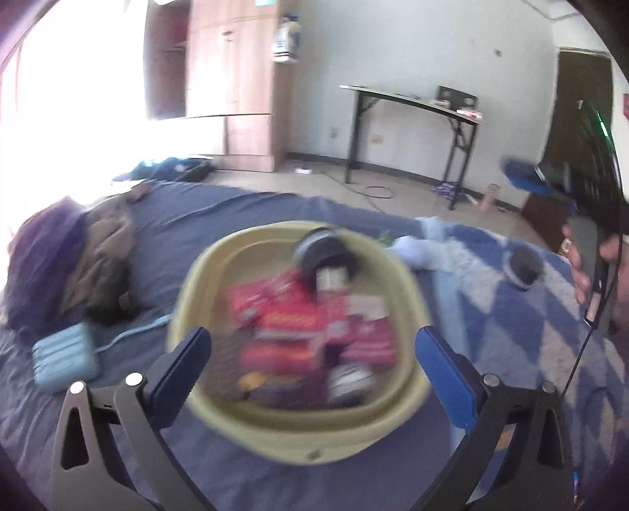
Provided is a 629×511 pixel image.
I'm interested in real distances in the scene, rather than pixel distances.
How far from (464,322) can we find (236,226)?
35.0cm

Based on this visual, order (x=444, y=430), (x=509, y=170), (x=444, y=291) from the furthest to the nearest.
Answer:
(x=444, y=291) → (x=509, y=170) → (x=444, y=430)

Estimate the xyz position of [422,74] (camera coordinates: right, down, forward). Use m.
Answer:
(0.863, -1.442, 1.331)

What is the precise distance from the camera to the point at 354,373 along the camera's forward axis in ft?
0.594

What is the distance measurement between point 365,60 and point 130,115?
6.116 feet

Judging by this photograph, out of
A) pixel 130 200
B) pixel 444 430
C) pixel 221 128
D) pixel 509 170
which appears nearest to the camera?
pixel 444 430

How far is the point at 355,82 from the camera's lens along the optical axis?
1503 millimetres

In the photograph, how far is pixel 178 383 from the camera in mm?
72

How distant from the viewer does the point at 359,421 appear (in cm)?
16.0

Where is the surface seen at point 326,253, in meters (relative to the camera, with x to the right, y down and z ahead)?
(0.015, -0.007, 0.233)

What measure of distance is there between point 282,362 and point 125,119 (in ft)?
6.964

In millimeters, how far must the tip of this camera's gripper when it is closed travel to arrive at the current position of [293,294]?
101

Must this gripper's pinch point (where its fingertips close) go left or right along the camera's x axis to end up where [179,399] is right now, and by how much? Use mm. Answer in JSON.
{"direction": "left", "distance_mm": 48}

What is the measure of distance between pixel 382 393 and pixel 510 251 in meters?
0.406

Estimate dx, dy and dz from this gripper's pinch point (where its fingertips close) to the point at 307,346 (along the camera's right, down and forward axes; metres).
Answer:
(-0.002, 0.031, 0.053)

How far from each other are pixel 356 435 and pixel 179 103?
2171 millimetres

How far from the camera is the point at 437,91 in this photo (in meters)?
1.391

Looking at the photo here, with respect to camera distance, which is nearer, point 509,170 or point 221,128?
point 509,170

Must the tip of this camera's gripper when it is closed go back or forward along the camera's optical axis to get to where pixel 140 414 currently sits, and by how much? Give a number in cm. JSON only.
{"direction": "back", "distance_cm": 8.3}

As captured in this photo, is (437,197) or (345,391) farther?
(437,197)

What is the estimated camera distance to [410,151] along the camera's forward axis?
1770mm

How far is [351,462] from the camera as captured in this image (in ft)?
0.484

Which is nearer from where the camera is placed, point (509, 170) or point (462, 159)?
point (509, 170)

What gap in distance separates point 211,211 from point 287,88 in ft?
5.563

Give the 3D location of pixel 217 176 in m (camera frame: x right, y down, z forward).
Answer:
(-0.702, -0.634, 1.660)

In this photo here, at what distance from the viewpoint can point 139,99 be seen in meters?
1.218

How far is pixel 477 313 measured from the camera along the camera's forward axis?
0.875 feet
